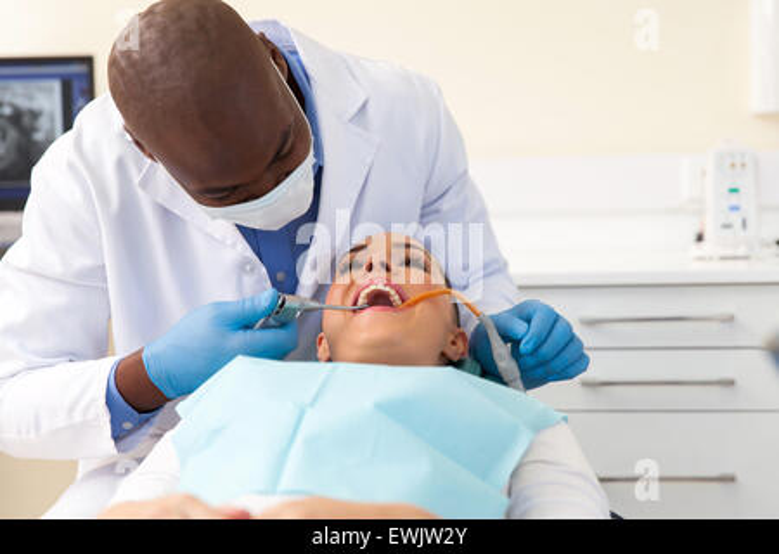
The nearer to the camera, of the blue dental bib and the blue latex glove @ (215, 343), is the blue dental bib.
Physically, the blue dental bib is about 0.36 m in length.
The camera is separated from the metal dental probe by 1.43 m.
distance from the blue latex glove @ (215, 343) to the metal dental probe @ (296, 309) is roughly 0.10 m
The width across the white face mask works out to 0.17 m.
